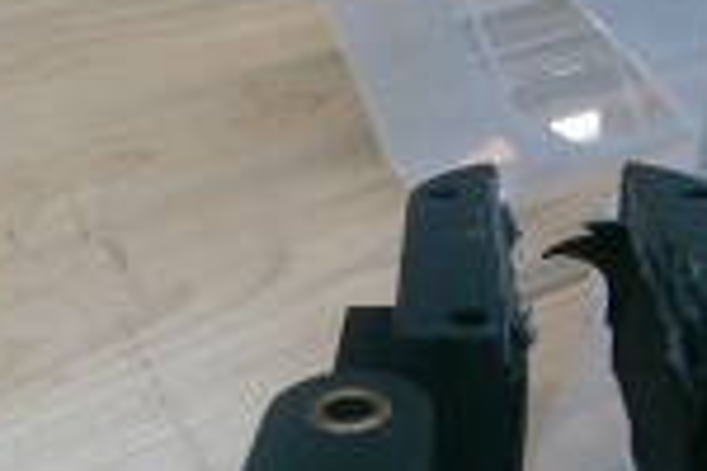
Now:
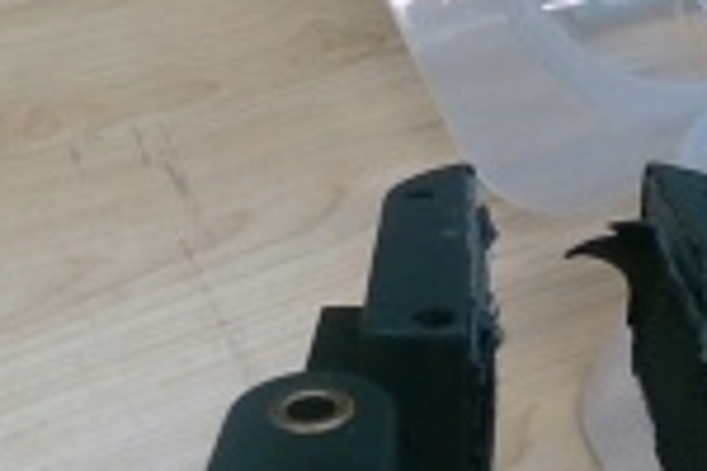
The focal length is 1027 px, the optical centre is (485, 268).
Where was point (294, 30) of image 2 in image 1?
[234, 93]
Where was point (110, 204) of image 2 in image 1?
[49, 283]
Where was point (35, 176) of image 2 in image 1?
out of view
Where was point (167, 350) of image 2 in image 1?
[108, 432]
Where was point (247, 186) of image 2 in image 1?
[188, 256]
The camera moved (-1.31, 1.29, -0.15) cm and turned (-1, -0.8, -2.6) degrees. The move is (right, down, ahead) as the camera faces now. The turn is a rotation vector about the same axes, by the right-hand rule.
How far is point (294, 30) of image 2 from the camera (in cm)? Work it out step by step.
Match in image 1: (234, 93)
Lens distortion: small
With the camera's turn undone = (234, 93) rotated by (1, 0.8, 2.6) degrees = (257, 64)
Disparity in x = 257 - 294 = -37 px
Pixels from centre = 257 - 485 = -228 px
Depth = (focal length × move right - pixels from centre × move ahead) / disparity = (1027 × (-1.31) - (-228) × (-0.15)) / (-37) = (-1345.37 - 34.2) / (-37) = -1379.57 / (-37) = 37.3 cm
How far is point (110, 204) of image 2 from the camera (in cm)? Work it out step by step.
Match in image 1: (49, 283)
Lens distortion: small
With the camera's turn undone = (49, 283) rotated by (1, 0.8, 2.6) degrees = (66, 246)
Disparity in x = 66 - 110 = -44 px
Pixels from centre = 66 - 485 = -419 px
Depth = (focal length × move right - pixels from centre × move ahead) / disparity = (1027 × (-1.31) - (-419) × (-0.15)) / (-44) = (-1345.37 - 62.85) / (-44) = -1408.22 / (-44) = 32.0 cm
